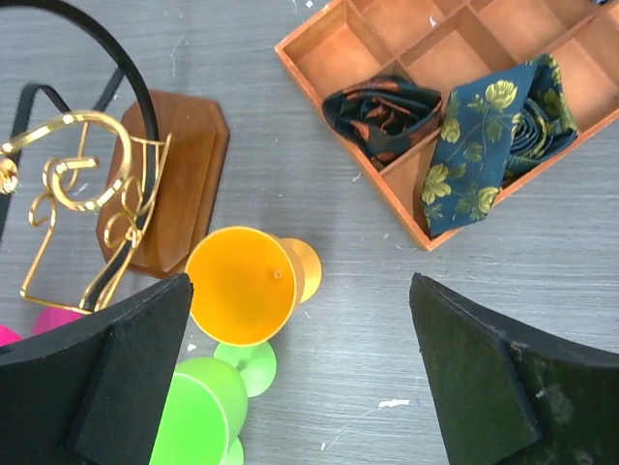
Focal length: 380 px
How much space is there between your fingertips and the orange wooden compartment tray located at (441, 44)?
0.374 meters.
